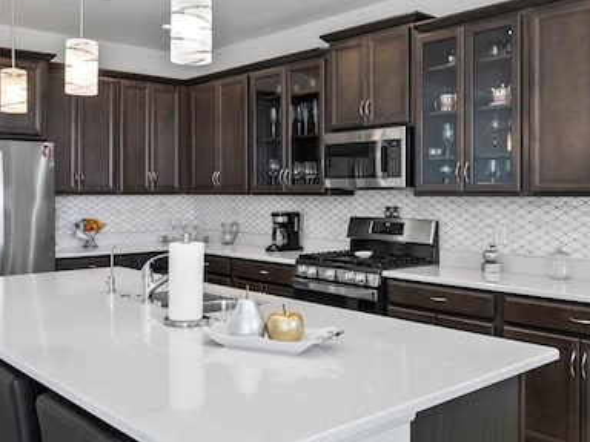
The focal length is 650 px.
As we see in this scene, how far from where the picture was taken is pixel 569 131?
3493 mm

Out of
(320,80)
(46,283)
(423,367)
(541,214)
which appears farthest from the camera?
(320,80)

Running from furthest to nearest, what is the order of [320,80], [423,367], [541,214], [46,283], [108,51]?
[108,51] > [320,80] > [541,214] > [46,283] > [423,367]

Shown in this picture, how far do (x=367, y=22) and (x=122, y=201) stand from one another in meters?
2.86

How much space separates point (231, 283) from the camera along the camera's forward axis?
5.36 m

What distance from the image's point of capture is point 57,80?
5311 mm

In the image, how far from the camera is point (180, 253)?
229 centimetres

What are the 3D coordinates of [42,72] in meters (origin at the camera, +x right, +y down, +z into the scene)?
(-2.01, -1.18, 5.02)

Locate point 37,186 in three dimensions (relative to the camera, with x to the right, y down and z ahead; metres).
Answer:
(-1.97, -0.26, 4.86)

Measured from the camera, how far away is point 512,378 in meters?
2.05

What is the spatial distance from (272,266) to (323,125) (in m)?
1.14

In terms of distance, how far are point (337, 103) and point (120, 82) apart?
2160 mm

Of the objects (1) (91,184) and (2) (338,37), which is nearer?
(2) (338,37)

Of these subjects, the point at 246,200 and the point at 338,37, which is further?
the point at 246,200

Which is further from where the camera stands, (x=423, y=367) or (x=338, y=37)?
(x=338, y=37)

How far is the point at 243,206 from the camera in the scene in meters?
6.19

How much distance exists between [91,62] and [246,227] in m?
3.65

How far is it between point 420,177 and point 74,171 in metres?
2.95

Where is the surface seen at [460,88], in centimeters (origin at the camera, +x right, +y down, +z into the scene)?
(100, -81, 400)

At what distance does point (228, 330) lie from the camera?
2.07m

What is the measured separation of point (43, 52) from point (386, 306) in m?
3.47

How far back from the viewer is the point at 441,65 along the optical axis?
413cm

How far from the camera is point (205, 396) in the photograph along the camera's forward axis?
60.7 inches
